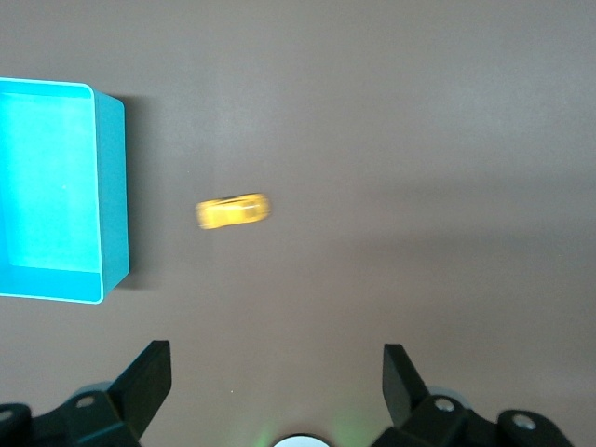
The overall length of the yellow beetle car seen at [247, 209] works out to 13cm.
The real-world width of the yellow beetle car seen at [247, 209] is close to 4cm.
The distance of the yellow beetle car seen at [247, 209] from the teal bin seen at [62, 162] is about 33cm.
